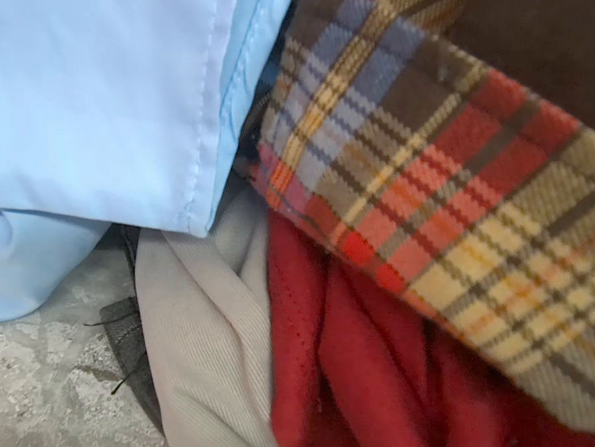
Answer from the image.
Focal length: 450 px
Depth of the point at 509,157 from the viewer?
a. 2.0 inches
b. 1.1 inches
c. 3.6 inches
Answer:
c
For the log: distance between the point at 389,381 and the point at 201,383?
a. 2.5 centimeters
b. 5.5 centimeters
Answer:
b
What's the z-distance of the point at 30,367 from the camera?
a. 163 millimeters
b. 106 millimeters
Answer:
a
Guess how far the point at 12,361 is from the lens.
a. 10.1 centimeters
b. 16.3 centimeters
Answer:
b
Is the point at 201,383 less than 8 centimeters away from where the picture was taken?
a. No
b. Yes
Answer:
a
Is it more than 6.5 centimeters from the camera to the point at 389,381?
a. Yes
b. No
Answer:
a
